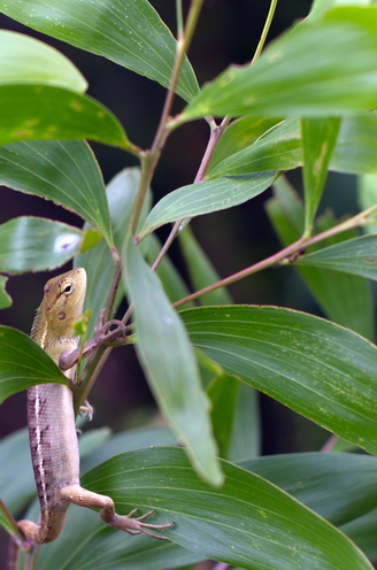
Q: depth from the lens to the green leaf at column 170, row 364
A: 0.23m.
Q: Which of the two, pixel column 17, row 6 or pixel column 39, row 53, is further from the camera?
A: Pixel column 17, row 6.
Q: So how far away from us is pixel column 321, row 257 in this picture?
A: 0.30m.
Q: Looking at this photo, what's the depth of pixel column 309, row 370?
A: 0.29m.
